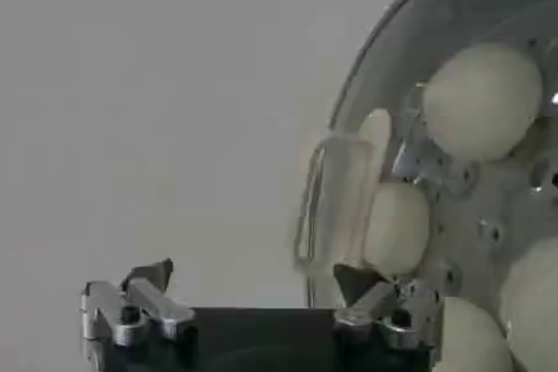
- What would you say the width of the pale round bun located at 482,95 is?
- 76 mm
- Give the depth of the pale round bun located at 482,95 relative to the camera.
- 280 mm
